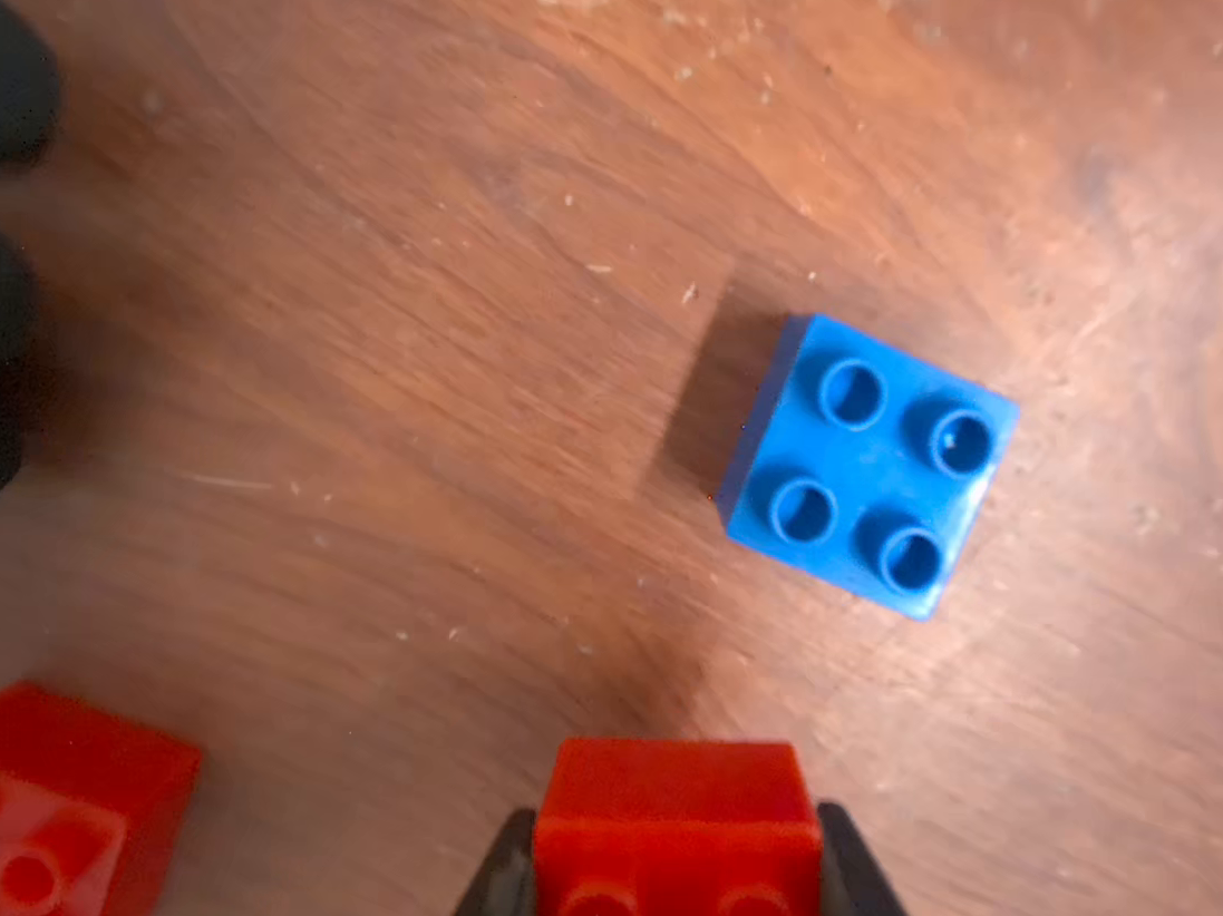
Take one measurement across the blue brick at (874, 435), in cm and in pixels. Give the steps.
True size ≈ 3.2 cm
Edges: (814, 574), (909, 356)
Size in the image = √((909 − 814)² + (574 − 356)²) = 238 px
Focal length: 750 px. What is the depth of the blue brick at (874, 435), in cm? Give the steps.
Depth = focal length × true size / size in the image = 750 × 3.2 / 238 = 10.1 cm
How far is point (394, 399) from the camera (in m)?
0.121
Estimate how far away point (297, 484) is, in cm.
12.1
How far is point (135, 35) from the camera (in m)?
0.114
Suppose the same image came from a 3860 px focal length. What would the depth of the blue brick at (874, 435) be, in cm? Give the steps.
Depth = focal length × true size / size in the image = 3860 × 3.2 / 238 = 51.9 cm
